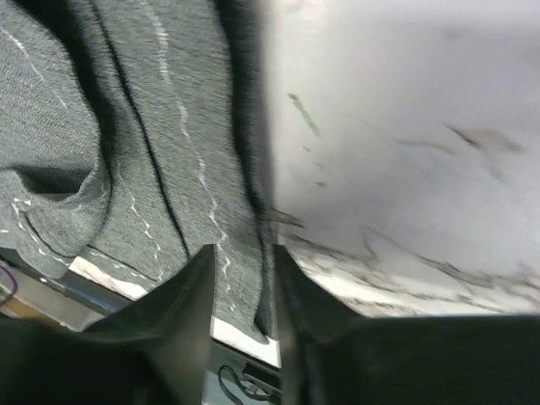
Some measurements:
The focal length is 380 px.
Q1. What's the approach-axis offset to the cloth located at <107, 117> from the fingertips?
A1. Around 0.033 metres.

Q2. Does the cloth located at <107, 117> lie left or right of the jaws?
A2. Left.

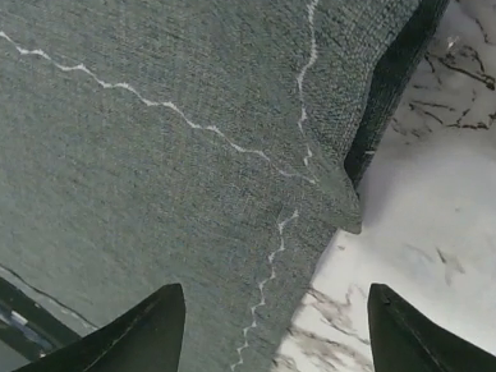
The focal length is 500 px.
Q3. What's the approach-axis offset to the cloth located at <131, 108> from the fingertips?
A3. Around 0.103 metres.

Q4. Does the cloth located at <131, 108> lie left or right of the jaws?
A4. Left.

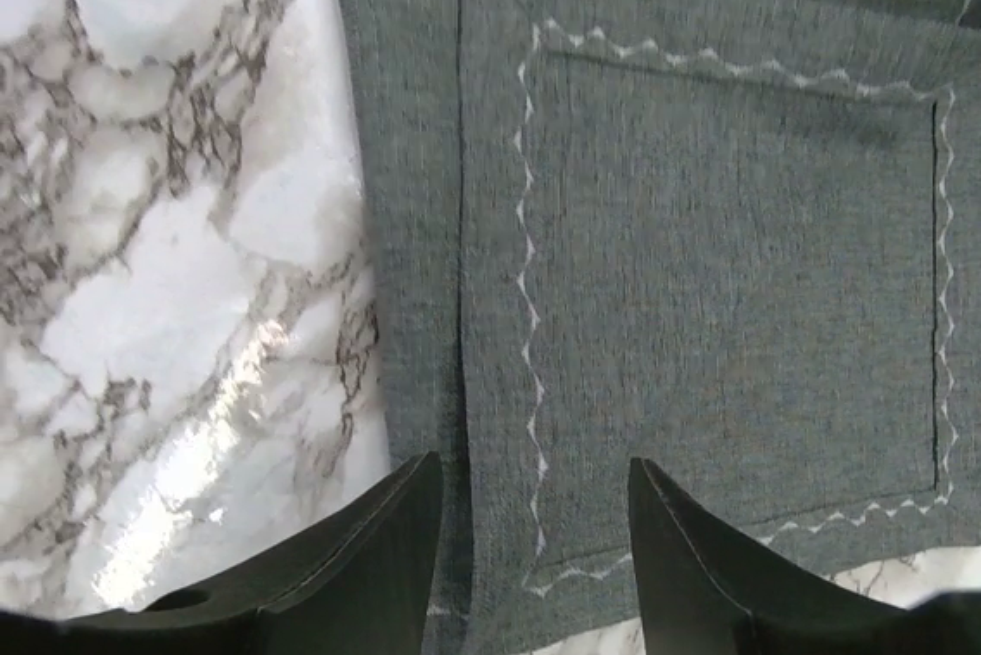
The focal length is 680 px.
Q5. What's the approach-axis offset to the grey cloth located at <681, 206> from the fingertips?
A5. Around 0.120 metres.

Q6. Does the grey cloth located at <681, 206> lie left or right of the jaws?
A6. Right.

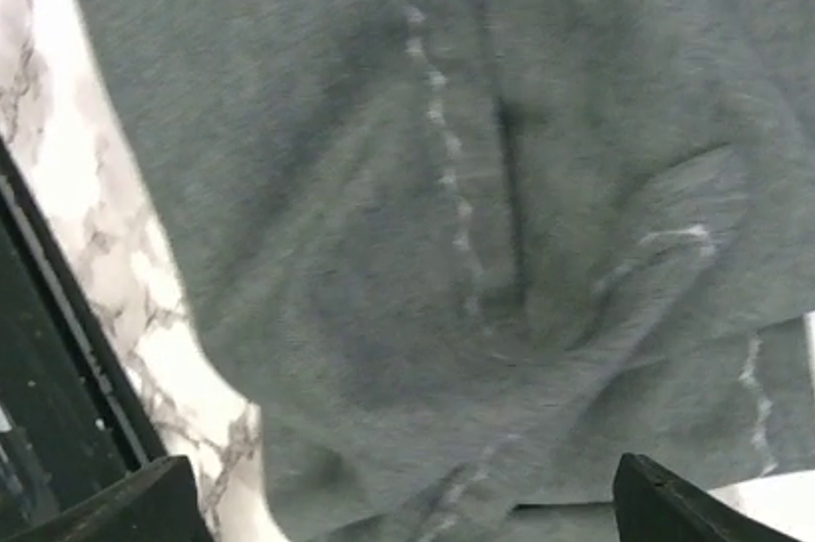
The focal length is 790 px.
Q7. What's the approach-axis offset to the cloth located at <515, 168> from the fingertips?
A7. Around 0.159 metres.

Q8. Does the cloth located at <515, 168> lie left or right of the jaws?
A8. Right.

